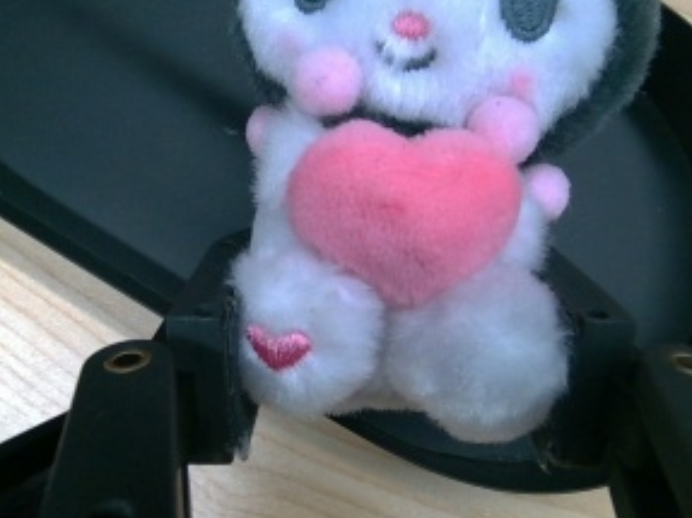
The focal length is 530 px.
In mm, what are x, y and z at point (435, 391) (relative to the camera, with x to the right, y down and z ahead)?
(11, 17, 68)

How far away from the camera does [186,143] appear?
0.17 meters

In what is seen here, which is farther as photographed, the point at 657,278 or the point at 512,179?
the point at 657,278

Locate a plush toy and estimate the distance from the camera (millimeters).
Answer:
(403,191), 62 millimeters

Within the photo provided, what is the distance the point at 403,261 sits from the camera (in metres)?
0.06

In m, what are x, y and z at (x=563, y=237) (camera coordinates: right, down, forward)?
(0.072, -0.007, 0.175)

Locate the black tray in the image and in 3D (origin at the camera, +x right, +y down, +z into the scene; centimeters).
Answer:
[42, 119], at (-9.8, -4.5, 16.5)

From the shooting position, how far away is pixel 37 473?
0.07 m

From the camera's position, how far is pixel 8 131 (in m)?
0.16

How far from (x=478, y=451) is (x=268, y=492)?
6.4cm

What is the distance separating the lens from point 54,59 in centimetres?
16.8

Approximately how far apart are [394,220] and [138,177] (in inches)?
5.01

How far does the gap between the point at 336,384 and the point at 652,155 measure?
163 mm

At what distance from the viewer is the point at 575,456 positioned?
3.11 inches

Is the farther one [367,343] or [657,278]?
[657,278]

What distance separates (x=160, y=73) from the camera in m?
0.17

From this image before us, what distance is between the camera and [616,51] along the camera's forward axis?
6.9 cm

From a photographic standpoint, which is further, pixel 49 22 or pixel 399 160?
pixel 49 22

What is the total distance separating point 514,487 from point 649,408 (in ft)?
0.27
